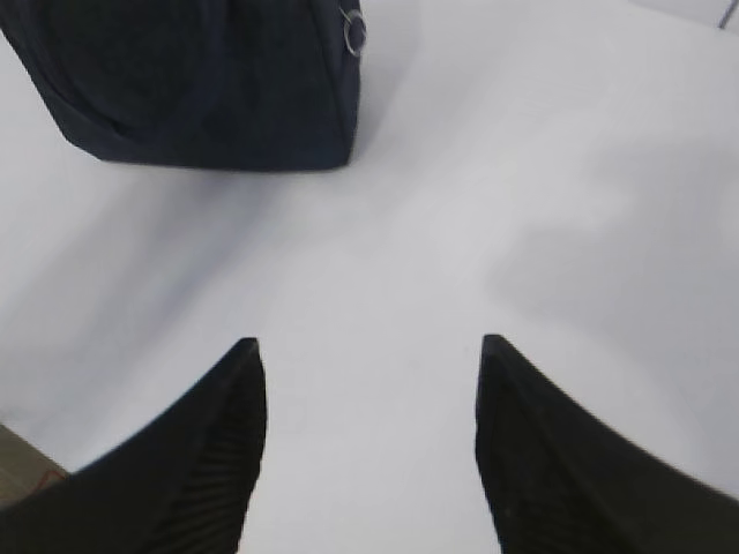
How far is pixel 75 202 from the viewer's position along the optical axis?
476 millimetres

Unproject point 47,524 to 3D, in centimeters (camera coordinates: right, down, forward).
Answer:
(-3.5, 2.9, 6.1)

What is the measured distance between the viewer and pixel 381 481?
0.351 m

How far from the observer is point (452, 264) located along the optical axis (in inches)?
16.37

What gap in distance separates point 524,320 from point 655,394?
90 mm

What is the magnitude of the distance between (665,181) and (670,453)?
7.84 inches

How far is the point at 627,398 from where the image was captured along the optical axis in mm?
360

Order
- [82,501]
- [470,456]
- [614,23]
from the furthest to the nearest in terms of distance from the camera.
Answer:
1. [614,23]
2. [470,456]
3. [82,501]

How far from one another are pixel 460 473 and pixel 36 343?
31.5 centimetres

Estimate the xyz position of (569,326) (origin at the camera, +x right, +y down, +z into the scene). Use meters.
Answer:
(0.134, 0.047, 0.385)

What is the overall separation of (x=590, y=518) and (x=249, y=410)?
6.4 centimetres

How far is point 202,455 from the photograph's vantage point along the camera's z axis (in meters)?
0.083

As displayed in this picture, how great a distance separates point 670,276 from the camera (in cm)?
39.4

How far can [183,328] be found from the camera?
16.27 inches

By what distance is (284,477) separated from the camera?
14.11 inches

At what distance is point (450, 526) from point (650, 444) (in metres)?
0.131

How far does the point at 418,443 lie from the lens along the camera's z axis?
0.359 metres

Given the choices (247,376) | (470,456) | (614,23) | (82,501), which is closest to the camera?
(82,501)

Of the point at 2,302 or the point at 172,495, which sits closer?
the point at 172,495

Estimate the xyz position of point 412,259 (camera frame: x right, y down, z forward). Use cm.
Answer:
(3.0, 0.2, 42.1)

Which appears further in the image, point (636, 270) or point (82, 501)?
point (636, 270)

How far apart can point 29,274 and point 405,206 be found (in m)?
0.300

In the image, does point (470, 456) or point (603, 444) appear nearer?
point (603, 444)
